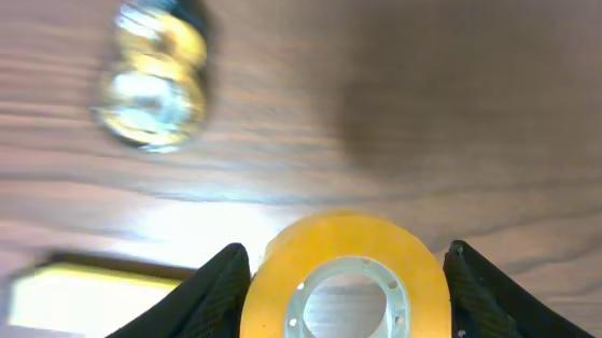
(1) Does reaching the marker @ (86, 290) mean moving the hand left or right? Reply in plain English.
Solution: To center on the marker @ (86, 290), the arm must translate left.
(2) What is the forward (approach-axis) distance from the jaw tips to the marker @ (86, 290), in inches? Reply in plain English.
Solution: In the gripper's forward direction, the gap from the tips to the marker @ (86, 290) measures 1.8 inches.
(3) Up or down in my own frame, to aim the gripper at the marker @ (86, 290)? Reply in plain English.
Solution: In the gripper's own frame, the vertical direction toward the marker @ (86, 290) is down.
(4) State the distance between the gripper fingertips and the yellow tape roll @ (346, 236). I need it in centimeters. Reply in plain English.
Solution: The Euclidean distance from the gripper fingertips to the yellow tape roll @ (346, 236) is 1.9 centimeters.
